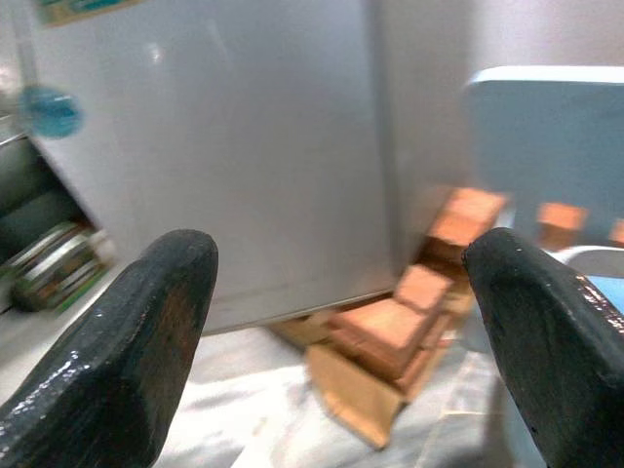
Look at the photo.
> For this image, is the camera closer to the point at (182, 303) or not, when compared with the point at (346, 363)? Return a boolean.
true
> For this image, determine the depth of the point at (469, 219). Give it in centimeters. Roughly is fine. Number only.
90
> What is the distance between the camera and the point at (512, 311) in centimeters? Roughly is fine. Number only.
8
> Give the depth of the point at (144, 363) relative to the camera. Give it in centimeters. Roughly is fine. Number only.
6
> For my depth test, please say which of the point at (587, 303) and the point at (430, 432) is the farther object.
point at (430, 432)
> What distance separates the point at (430, 432) from the point at (587, 303) in centimeters? Roughly is fine. Number only.
86
